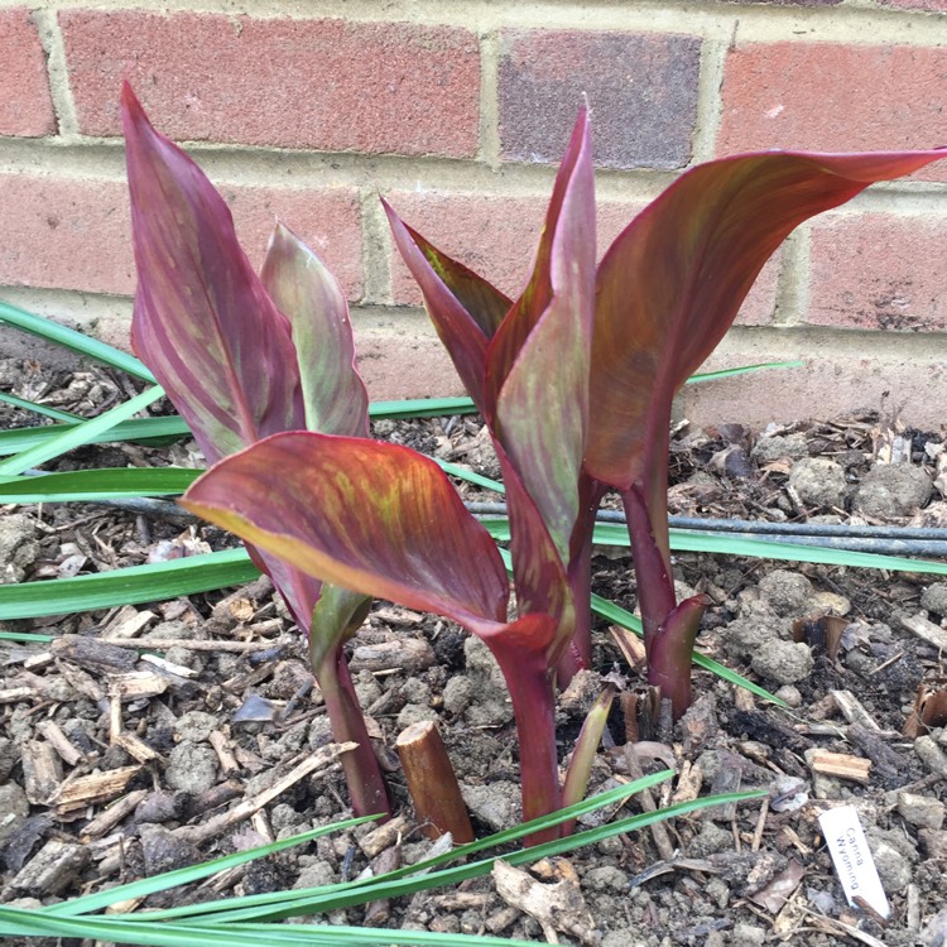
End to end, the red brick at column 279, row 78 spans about 218 millimetres.
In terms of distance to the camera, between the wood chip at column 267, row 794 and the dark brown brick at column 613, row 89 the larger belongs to the dark brown brick.
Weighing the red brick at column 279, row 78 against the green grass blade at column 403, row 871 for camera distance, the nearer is the green grass blade.
